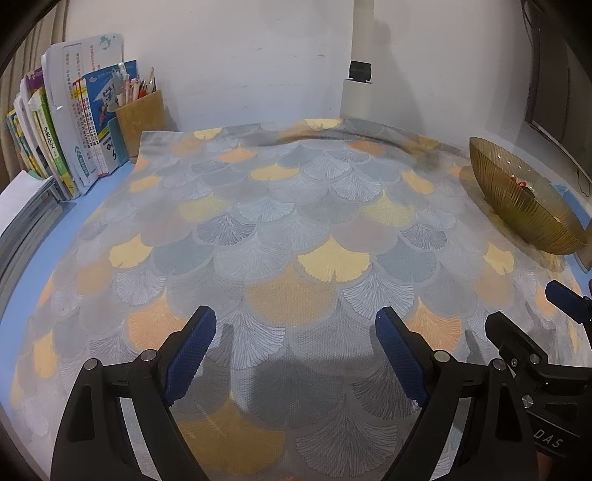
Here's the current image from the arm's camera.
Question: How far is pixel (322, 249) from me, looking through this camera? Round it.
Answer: 7 inches

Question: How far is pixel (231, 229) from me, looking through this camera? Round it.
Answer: 8 inches

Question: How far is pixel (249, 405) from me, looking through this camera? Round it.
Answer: 4 inches

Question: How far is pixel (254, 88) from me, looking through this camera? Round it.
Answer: 13 inches

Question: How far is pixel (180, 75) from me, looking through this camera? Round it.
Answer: 12 inches

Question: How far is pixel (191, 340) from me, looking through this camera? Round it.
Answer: 3 inches

